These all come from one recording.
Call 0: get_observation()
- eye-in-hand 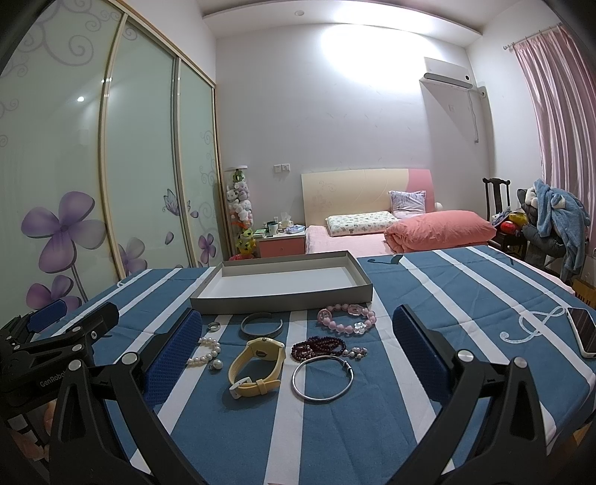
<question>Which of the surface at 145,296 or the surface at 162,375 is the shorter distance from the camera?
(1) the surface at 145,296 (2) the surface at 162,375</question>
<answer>2</answer>
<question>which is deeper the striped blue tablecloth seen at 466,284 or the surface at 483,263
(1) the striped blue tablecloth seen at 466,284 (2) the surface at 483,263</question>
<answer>2</answer>
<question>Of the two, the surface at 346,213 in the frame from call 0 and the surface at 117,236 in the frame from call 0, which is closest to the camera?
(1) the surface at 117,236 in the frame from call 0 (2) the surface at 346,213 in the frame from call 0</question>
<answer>1</answer>
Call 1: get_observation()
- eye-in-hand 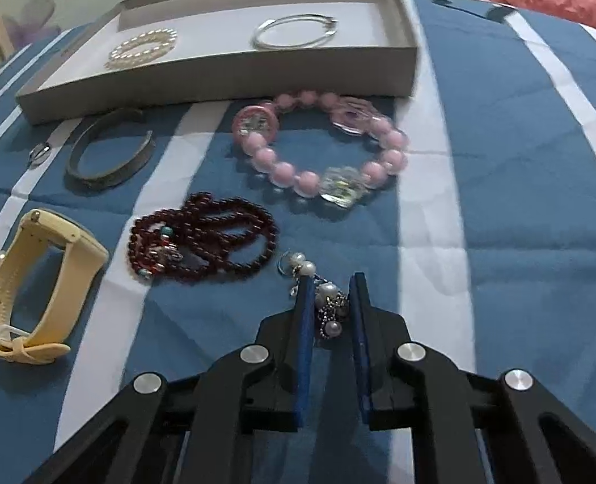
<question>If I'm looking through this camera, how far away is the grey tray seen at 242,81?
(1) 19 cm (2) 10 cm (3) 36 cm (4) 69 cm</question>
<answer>1</answer>
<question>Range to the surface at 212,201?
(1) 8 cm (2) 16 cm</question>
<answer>2</answer>
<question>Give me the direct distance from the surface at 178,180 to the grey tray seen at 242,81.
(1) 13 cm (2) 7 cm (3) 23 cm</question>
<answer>2</answer>
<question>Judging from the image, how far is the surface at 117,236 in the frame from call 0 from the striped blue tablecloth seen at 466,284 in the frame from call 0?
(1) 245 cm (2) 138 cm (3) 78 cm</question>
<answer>2</answer>
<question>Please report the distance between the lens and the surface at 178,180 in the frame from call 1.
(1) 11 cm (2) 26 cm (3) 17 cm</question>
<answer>3</answer>
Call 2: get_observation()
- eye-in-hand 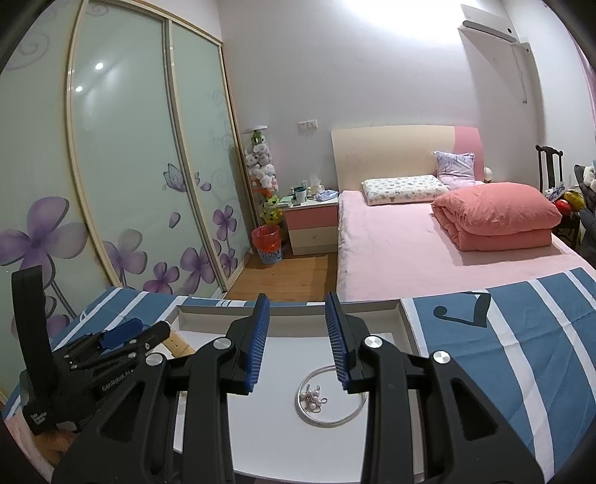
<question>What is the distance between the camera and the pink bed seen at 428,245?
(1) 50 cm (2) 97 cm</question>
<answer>2</answer>
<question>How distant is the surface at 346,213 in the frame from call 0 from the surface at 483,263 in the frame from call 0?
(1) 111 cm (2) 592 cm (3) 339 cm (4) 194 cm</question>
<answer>4</answer>
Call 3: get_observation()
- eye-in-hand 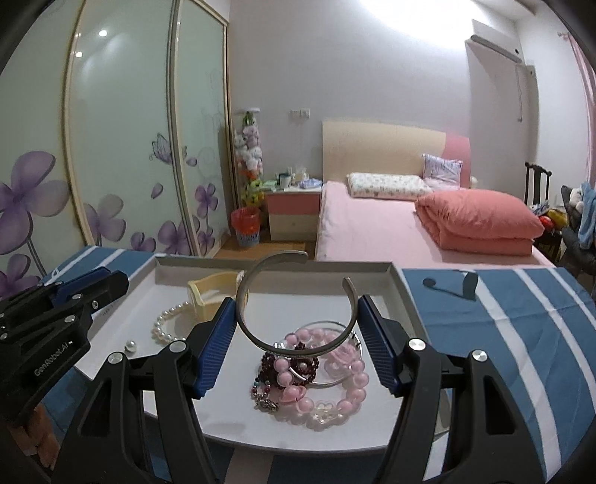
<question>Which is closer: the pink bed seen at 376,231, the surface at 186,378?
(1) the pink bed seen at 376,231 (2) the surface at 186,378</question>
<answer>2</answer>
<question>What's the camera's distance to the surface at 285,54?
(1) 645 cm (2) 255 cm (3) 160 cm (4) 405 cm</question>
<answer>3</answer>
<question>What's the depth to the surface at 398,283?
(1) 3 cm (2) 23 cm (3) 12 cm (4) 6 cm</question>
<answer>2</answer>
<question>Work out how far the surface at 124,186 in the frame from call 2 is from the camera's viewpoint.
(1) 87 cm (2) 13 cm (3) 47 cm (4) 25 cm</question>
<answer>1</answer>
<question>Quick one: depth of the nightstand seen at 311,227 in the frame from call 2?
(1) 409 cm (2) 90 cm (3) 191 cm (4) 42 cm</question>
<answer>3</answer>
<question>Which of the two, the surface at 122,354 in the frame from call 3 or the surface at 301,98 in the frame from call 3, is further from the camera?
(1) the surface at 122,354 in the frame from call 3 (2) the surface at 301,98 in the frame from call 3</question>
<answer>2</answer>
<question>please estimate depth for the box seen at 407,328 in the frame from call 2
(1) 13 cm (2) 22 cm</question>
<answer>2</answer>
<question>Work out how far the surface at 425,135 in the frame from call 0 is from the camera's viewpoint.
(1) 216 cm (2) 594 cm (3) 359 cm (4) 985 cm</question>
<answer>1</answer>
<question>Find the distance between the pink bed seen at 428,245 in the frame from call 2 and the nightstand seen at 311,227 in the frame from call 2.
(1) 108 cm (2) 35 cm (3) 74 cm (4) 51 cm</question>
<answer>1</answer>
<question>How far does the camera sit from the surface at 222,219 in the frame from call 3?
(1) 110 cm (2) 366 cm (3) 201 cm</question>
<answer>3</answer>
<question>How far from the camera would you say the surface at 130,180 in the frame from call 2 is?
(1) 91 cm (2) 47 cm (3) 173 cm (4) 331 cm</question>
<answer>1</answer>
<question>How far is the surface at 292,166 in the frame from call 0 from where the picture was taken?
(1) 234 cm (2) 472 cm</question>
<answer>1</answer>
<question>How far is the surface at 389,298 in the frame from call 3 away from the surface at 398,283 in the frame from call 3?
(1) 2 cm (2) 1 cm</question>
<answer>1</answer>
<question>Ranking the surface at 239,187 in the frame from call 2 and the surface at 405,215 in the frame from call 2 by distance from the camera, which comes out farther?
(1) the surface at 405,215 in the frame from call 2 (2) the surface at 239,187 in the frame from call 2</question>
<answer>2</answer>
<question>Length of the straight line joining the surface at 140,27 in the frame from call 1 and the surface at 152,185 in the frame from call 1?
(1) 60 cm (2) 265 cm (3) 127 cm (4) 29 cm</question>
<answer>4</answer>
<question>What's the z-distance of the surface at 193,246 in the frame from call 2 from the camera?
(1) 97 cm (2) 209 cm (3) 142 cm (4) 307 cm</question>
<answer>3</answer>
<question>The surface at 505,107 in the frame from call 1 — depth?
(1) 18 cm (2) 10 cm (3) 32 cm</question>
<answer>1</answer>
